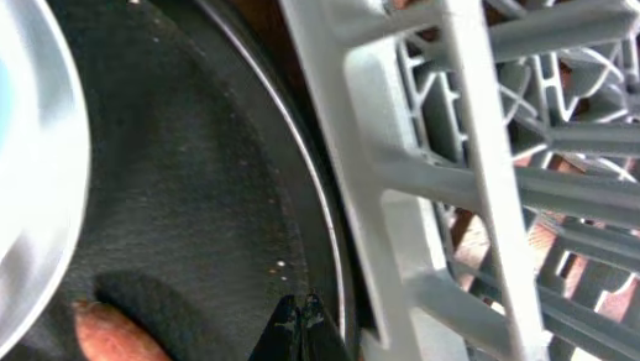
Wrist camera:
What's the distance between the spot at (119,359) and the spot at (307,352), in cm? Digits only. 10.4
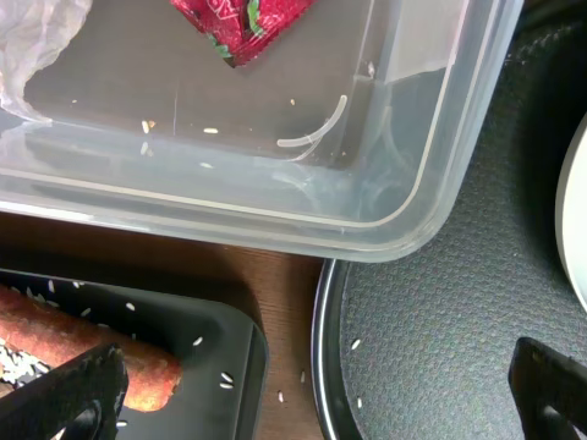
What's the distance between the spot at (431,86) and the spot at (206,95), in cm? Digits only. 11.7
